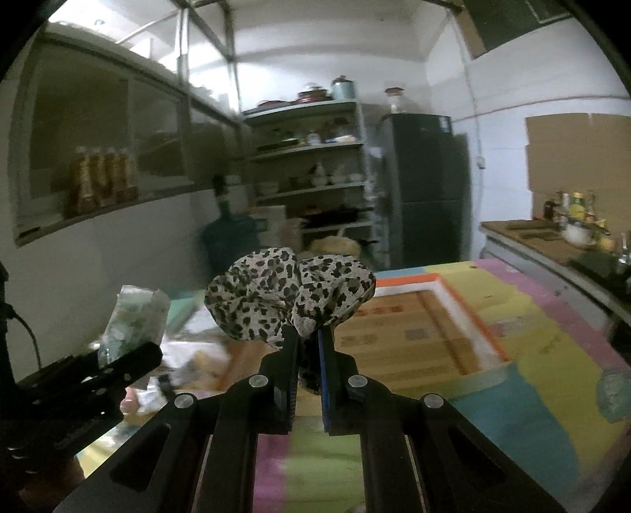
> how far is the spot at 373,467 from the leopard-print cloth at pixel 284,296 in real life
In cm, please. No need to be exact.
11
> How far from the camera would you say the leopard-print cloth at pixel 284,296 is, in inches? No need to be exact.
6
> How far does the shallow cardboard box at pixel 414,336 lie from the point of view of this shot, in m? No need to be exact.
0.28
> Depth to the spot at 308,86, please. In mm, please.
1636
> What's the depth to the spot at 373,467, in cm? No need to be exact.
4
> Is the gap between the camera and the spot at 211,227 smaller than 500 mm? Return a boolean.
False
